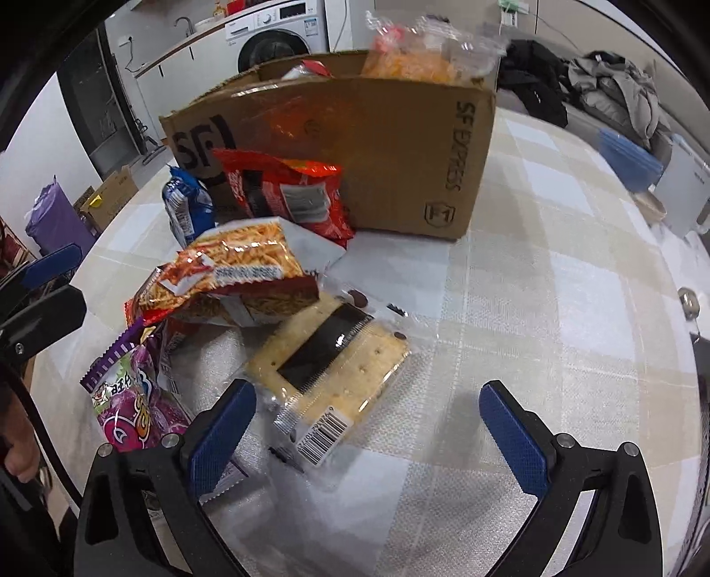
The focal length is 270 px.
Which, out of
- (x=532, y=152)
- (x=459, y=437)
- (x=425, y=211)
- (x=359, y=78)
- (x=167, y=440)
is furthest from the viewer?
(x=532, y=152)

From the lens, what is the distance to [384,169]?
12.4 cm

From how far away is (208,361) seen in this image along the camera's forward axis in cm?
13.4

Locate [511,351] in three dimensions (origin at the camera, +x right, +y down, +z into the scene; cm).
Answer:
(7.7, 2.3, 12.9)

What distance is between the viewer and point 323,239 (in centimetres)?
14.7

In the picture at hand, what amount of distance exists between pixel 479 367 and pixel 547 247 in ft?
0.384

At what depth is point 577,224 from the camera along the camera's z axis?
18.2 centimetres

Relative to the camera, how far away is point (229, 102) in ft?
0.313

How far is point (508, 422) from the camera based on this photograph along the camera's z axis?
8.1cm

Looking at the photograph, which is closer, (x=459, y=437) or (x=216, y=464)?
(x=216, y=464)

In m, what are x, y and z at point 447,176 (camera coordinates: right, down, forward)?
(0.040, -0.066, 0.121)

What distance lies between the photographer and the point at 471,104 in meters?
0.084

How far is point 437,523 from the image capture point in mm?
89

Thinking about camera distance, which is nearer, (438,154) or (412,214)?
(438,154)

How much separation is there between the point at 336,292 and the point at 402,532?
0.411ft

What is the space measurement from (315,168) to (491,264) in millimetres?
120

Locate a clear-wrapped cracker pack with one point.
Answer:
(329,364)

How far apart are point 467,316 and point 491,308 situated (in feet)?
0.054
